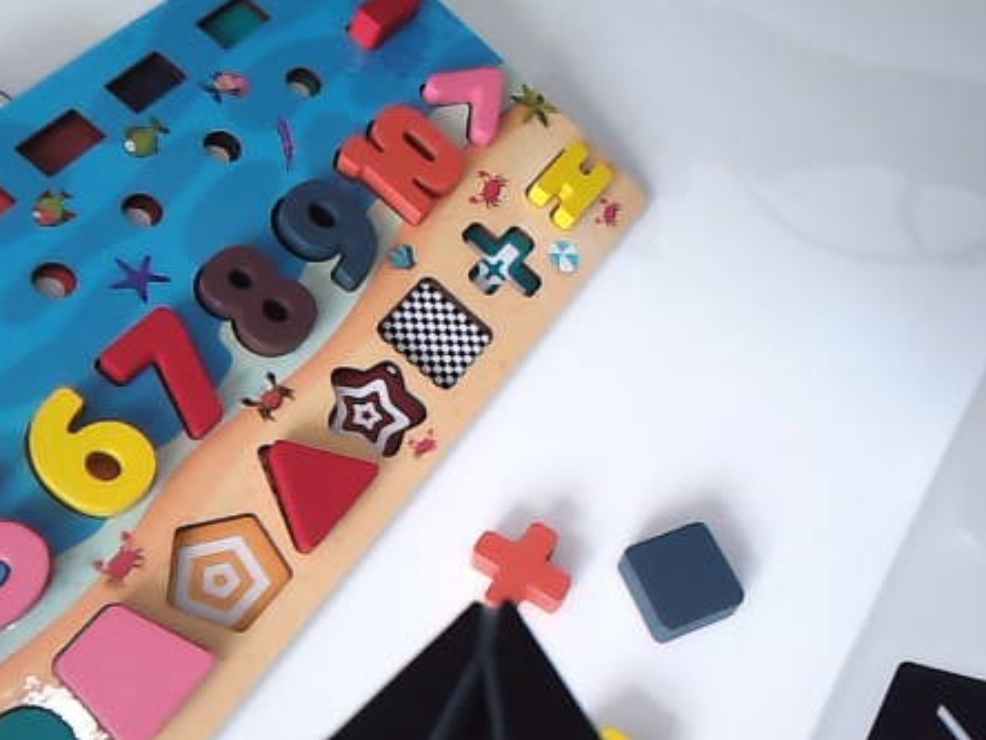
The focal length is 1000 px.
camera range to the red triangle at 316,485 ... 15 inches
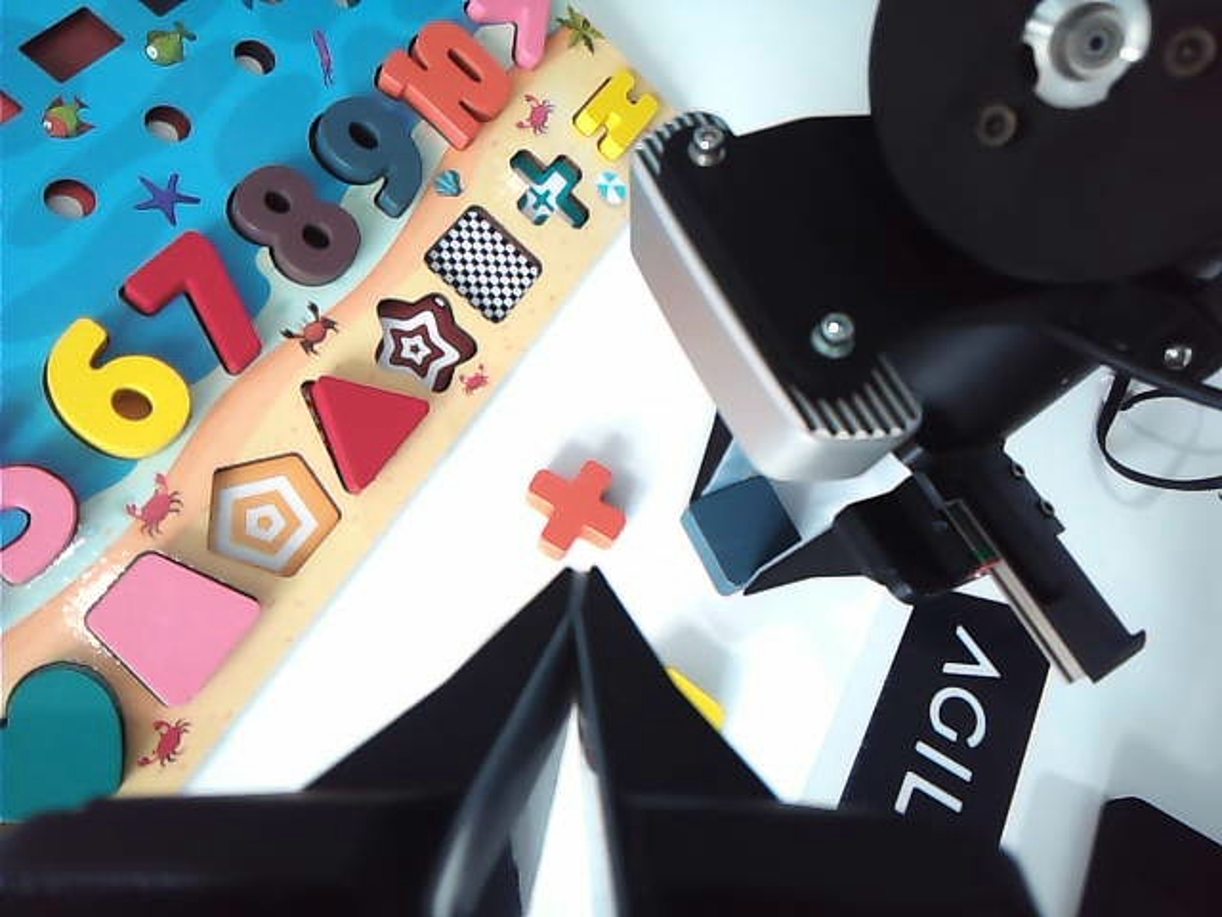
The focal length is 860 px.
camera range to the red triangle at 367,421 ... 12 inches
